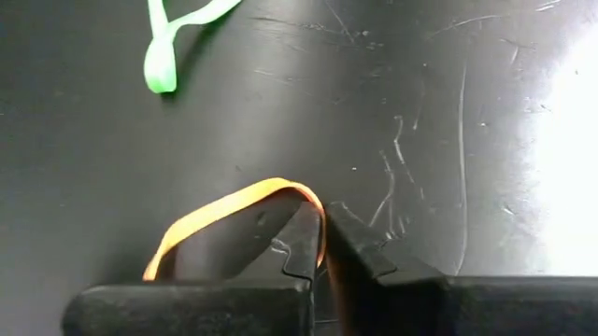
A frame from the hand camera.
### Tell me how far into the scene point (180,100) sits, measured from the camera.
11.1 cm.

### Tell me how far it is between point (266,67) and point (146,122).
4.9 cm.

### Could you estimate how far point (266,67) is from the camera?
11.7 cm.

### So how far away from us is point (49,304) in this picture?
9.2 cm.

